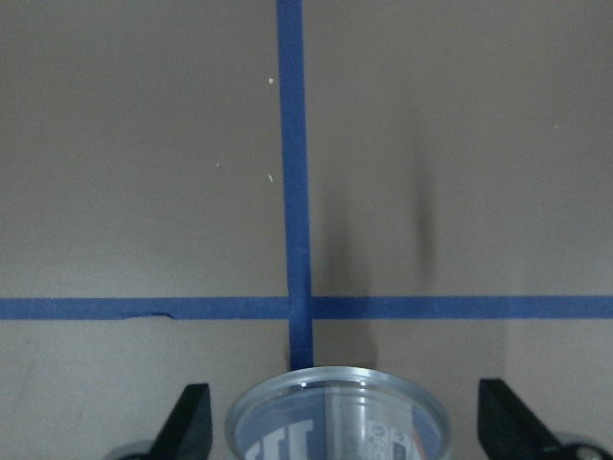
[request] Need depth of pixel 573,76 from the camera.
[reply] 17cm
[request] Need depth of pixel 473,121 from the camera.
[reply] 18cm
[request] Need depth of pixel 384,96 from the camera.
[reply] 18cm
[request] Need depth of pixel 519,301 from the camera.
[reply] 19cm
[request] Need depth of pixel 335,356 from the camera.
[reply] 19cm
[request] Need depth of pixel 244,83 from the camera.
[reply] 18cm
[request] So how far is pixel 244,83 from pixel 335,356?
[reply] 12cm
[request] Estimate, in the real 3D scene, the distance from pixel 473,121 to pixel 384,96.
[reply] 4cm
